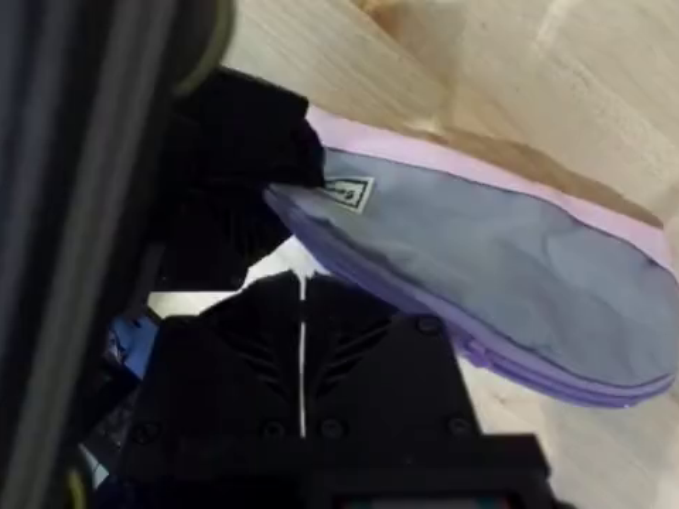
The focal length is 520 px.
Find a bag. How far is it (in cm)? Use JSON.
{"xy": [483, 249], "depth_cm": 22.2}
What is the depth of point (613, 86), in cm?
23.2
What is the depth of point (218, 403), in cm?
12.6
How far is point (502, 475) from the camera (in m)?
0.097
